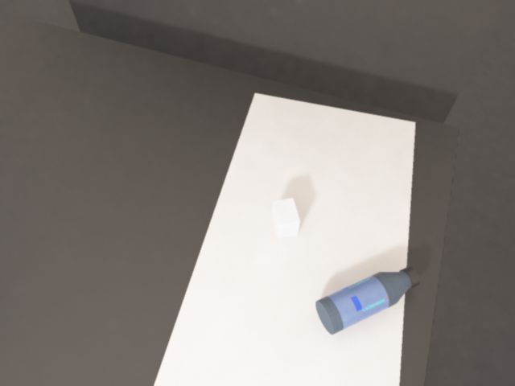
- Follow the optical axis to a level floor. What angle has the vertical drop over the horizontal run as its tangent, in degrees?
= 56
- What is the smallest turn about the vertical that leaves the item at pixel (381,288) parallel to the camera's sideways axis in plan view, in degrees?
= 25
